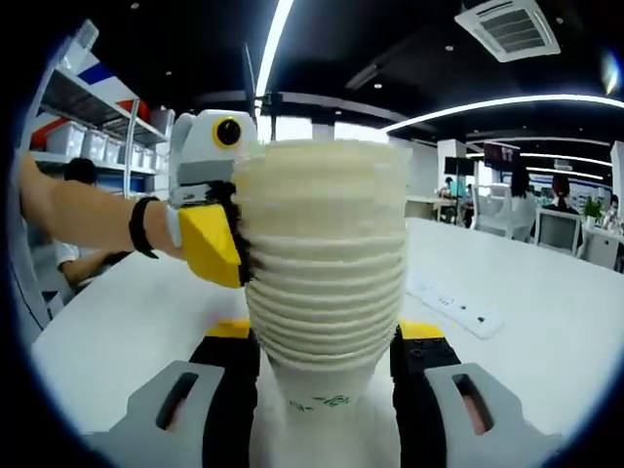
Input: How far does the point at column 484, row 323 lie from the point of view of this shot? Tell me briefly.
Output: About 6.6 inches from the camera.
Input: Camera distance of the point at column 458, row 172? Tell me briefly.
Output: 117.9 inches, roughly.
Input: Given the point at column 355, row 101 and the point at column 478, row 294, return the one closer to the camera. Answer in a sentence.
Output: That would be the point at column 478, row 294.
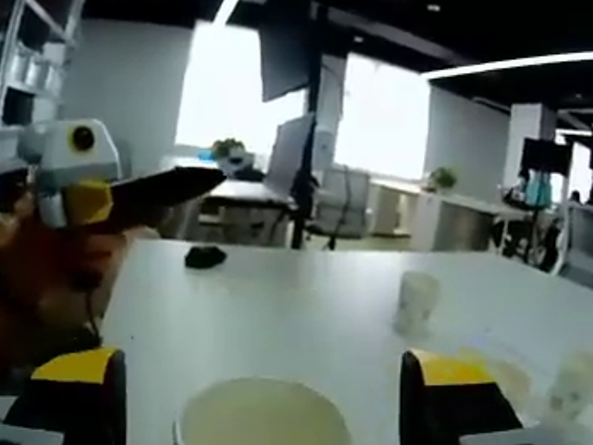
Input: How far does the point at column 488, row 191 lie from the point of view of this shot? Tell me briefly.
Output: About 252.3 inches from the camera.
Input: Camera distance of the point at column 288, row 283? Tell me briefly.
Output: 26.8 inches, roughly.
Input: Given the point at column 242, row 130 and the point at column 401, row 341, return the one closer to the camera. Answer in a sentence.
Output: That would be the point at column 401, row 341.
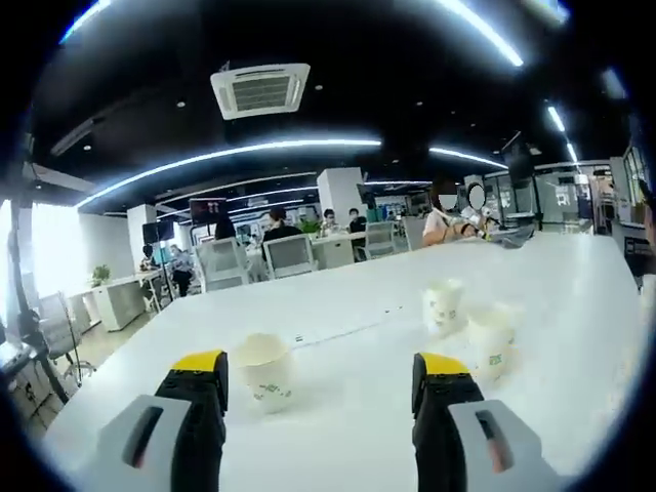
Input: How far does the point at column 210, row 203 lie from the point of view of this shot? Tell me briefly.
Output: About 99.0 inches from the camera.
Input: Camera distance of the point at column 482, row 350? Tell me briefly.
Output: 6.5 inches, roughly.
Input: Given the point at column 204, row 257 and the point at column 369, row 271, return the one closer to the camera. Answer in a sentence.
Output: That would be the point at column 369, row 271.
